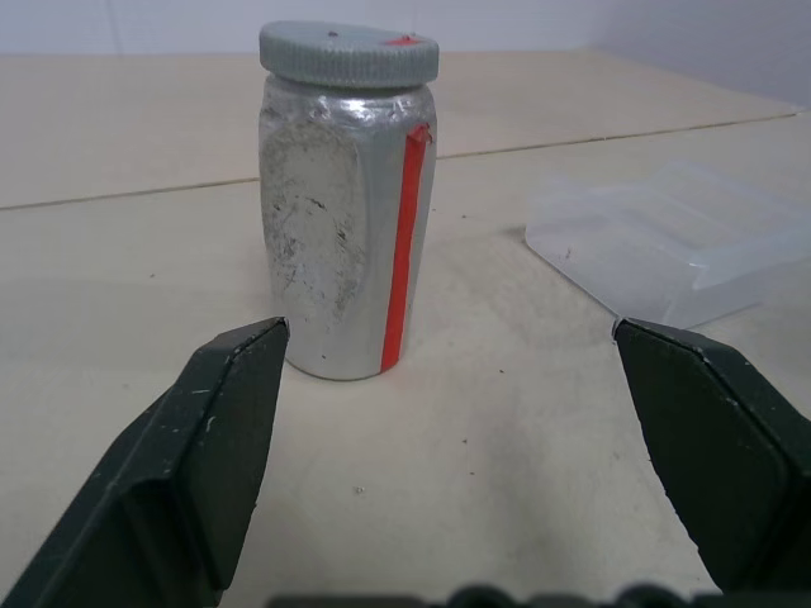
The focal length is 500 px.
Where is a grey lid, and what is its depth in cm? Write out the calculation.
Position in the image: (302, 51)
Edges: (260, 46), (437, 66)
Span in the image = √((437 − 260)² + (66 − 46)²) = 178 px
Physical span ≈ 4.6 cm
Distance = focal length × physical span ÷ span in the image = 500 × 4.6 ÷ 178 = 12.9 cm
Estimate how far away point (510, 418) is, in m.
0.17
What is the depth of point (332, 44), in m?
0.12
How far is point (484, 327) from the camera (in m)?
0.21
